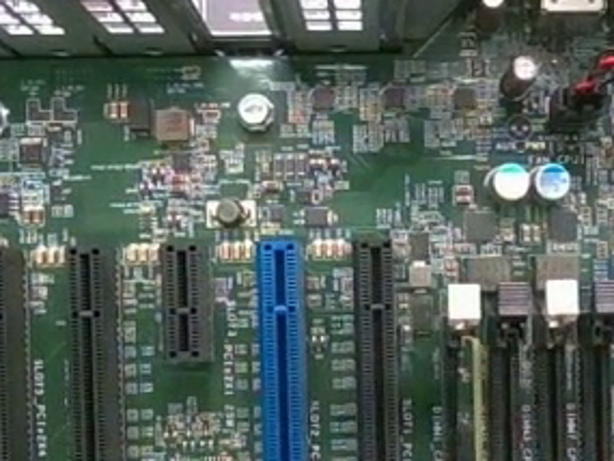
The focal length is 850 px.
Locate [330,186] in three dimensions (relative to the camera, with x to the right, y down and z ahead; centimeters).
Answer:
(0.6, -1.0, 19.3)

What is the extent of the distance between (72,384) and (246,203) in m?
0.055

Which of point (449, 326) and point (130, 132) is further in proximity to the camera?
point (130, 132)

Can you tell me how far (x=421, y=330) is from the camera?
0.187m

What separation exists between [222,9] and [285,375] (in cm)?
7.7

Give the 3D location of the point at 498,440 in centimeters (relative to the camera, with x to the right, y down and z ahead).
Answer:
(4.3, 4.7, 18.2)

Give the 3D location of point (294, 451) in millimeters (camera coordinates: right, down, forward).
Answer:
(-3, 48, 182)

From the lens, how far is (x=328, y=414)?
18.8cm

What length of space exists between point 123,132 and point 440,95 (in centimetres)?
7.1

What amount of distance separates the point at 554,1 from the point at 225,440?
119mm

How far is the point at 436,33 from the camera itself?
195 millimetres

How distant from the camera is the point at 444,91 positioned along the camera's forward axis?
193 mm

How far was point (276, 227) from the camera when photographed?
194 mm

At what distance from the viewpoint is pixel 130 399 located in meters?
0.193

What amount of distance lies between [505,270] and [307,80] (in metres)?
0.062

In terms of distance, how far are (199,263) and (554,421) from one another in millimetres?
85

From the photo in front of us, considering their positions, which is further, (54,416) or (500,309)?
(54,416)

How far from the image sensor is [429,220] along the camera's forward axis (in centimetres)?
19.1

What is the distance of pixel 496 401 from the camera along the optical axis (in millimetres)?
183

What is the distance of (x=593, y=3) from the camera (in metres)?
0.177

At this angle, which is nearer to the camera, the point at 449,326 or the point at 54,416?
the point at 449,326
